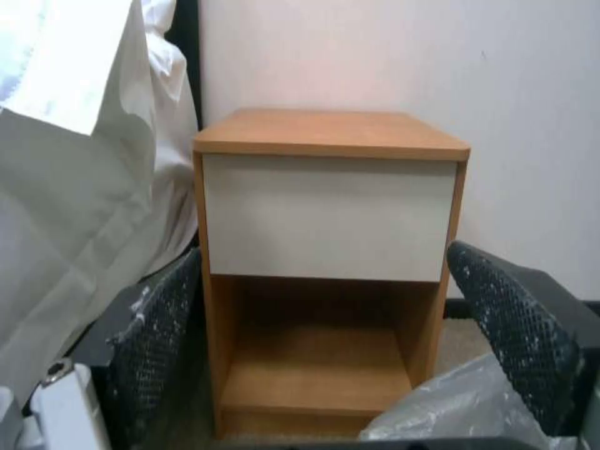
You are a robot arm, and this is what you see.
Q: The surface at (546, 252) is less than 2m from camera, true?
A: yes
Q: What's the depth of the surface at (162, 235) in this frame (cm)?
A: Its depth is about 47cm.
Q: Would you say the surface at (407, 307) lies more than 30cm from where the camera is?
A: yes
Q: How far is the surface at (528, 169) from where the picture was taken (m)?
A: About 0.78m from the camera.
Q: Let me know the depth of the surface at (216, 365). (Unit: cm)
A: The surface at (216, 365) sits about 56cm away.
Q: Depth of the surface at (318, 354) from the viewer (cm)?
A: Looks like 67cm.
